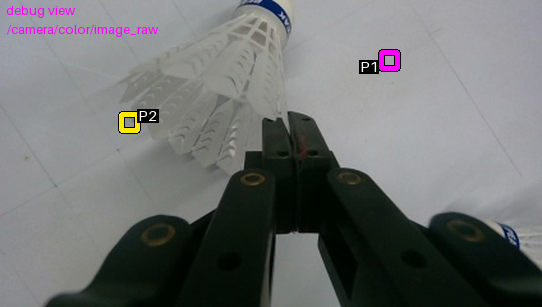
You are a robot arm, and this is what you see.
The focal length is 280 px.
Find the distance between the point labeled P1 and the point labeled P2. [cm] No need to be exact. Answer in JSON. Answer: {"answer_cm": 14}
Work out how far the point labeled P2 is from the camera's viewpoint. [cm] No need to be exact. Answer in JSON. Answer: {"answer_cm": 13}
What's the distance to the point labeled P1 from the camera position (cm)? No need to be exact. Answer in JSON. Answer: {"answer_cm": 16}
